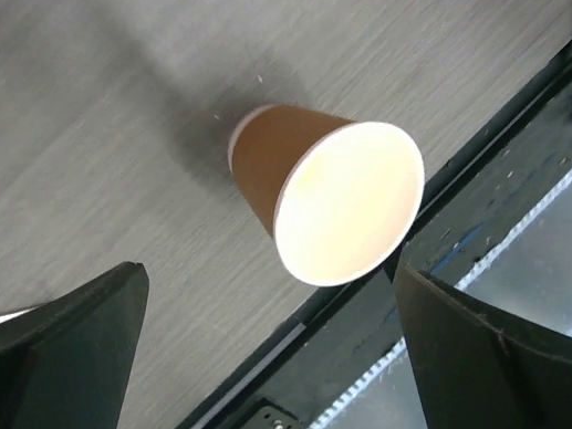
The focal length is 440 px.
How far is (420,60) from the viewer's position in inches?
12.18

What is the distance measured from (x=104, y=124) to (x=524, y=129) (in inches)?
14.46

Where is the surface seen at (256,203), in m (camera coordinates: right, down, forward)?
(-0.016, -0.005, 0.226)

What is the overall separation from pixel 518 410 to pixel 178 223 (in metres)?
0.229

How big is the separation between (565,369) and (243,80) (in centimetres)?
22.5

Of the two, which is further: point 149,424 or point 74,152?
point 149,424

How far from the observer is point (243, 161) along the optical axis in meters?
0.241

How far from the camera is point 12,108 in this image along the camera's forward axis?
0.204 meters

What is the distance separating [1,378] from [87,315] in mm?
31

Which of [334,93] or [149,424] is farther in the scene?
[149,424]

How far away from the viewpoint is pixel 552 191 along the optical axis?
1.555 ft

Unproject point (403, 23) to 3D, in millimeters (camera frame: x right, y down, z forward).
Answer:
(78, -127, 289)

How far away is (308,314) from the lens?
38.9 cm

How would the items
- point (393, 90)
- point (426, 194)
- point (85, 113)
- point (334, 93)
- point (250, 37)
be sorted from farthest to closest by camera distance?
1. point (426, 194)
2. point (393, 90)
3. point (334, 93)
4. point (250, 37)
5. point (85, 113)

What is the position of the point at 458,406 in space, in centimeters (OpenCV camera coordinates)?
(4.0, 4.4, 9.9)

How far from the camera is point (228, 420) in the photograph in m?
0.387

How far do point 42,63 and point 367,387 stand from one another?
427 millimetres

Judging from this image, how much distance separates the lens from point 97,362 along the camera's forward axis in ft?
0.348

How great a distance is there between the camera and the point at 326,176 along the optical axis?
193 millimetres

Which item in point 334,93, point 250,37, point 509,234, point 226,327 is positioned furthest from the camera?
point 509,234

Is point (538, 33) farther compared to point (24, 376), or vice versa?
point (538, 33)

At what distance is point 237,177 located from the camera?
10.09 inches

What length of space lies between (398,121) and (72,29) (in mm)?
222
